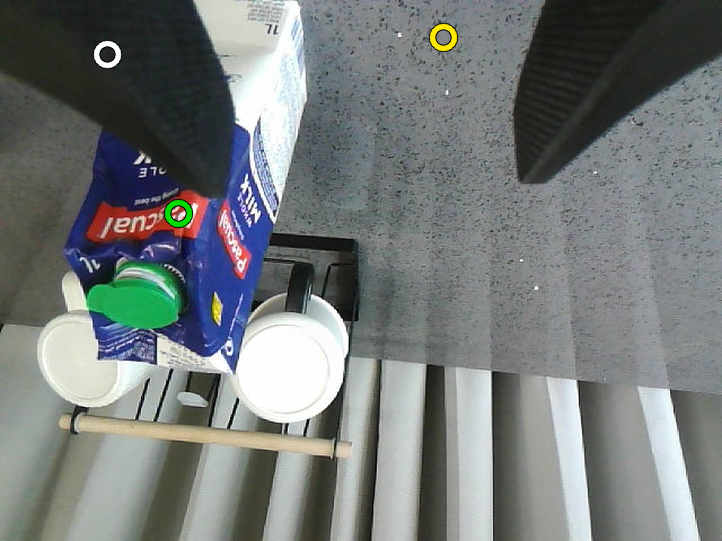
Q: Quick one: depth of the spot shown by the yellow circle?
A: 323 millimetres
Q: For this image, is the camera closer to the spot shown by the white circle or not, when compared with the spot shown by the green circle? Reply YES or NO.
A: YES
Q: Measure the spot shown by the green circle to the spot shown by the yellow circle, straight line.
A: 196 millimetres
